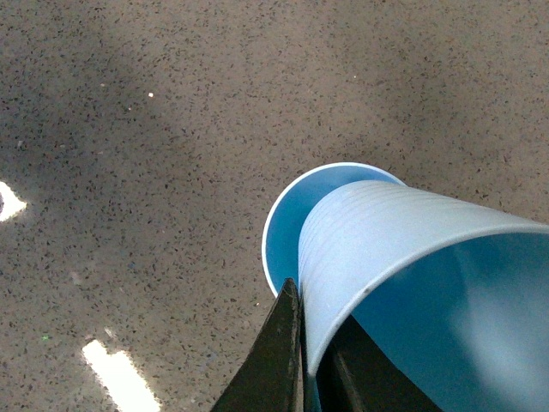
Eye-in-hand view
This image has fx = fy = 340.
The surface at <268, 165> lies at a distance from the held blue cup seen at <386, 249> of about 6.6 in.
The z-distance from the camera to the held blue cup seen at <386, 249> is 2.9 in.
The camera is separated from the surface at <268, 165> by 9.2 in.
